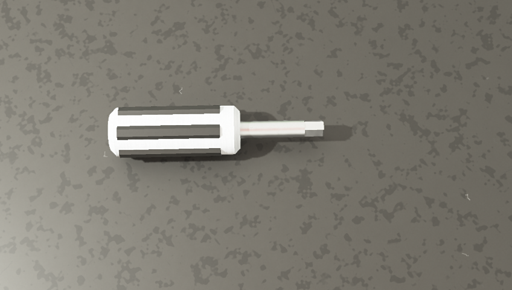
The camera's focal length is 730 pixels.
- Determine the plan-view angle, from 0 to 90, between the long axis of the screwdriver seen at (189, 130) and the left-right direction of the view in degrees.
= 1
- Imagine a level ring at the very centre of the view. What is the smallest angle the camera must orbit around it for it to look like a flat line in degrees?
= 71
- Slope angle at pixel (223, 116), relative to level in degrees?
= 12
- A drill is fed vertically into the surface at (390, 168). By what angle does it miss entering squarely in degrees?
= 0
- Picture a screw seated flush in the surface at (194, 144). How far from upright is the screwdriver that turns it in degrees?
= 55
